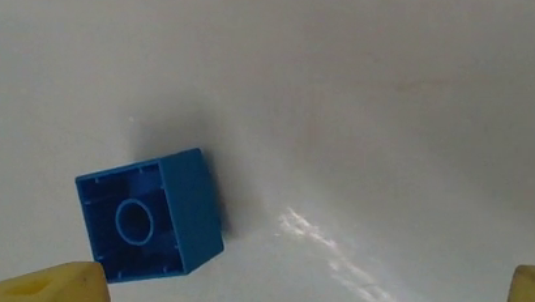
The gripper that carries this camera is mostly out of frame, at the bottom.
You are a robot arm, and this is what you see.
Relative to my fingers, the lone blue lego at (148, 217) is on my left.
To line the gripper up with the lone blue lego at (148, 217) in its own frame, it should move 0.045 m left and 0.021 m down.
